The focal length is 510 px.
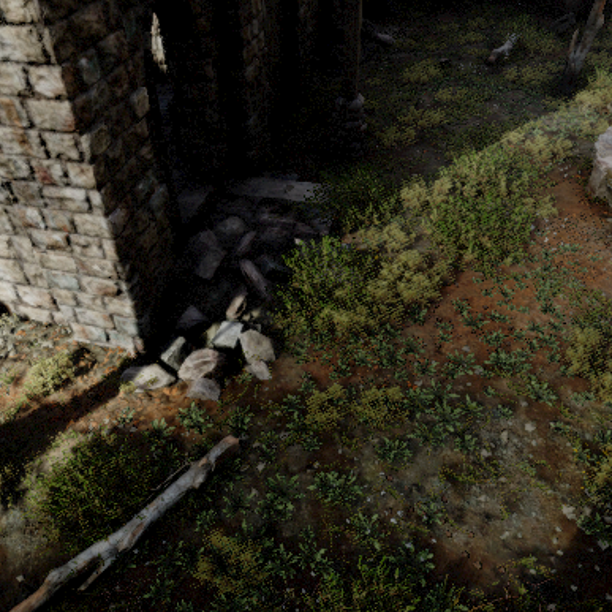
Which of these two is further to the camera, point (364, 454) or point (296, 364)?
point (296, 364)

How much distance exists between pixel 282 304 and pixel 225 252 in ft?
4.13

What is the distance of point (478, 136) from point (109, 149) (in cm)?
882

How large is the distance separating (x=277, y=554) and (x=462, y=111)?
1150cm

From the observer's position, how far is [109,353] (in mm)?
7184

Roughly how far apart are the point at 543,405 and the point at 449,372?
1.11 meters

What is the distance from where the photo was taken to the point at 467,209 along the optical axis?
28.0 feet

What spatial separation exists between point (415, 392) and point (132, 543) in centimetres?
369

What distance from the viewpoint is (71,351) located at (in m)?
7.28

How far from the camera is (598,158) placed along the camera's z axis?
30.6ft

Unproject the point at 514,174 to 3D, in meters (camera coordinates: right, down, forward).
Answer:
(3.99, -2.57, 10.01)

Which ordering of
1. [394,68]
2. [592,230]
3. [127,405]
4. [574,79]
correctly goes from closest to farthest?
[127,405]
[592,230]
[574,79]
[394,68]

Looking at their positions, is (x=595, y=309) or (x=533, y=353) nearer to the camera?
(x=533, y=353)

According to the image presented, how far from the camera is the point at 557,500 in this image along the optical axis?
558 cm

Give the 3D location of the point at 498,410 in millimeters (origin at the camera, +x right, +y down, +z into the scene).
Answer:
(2288, 1234, 6351)

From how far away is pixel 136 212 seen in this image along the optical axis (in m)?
6.18

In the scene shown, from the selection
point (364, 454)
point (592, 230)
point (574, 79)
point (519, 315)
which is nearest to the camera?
point (364, 454)

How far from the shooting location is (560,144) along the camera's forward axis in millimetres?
10993

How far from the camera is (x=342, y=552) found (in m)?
5.25

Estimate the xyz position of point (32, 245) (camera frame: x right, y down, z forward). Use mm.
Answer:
(-3507, -776, 6182)

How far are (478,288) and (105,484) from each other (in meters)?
5.79

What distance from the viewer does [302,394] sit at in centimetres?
660

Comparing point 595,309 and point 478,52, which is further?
point 478,52
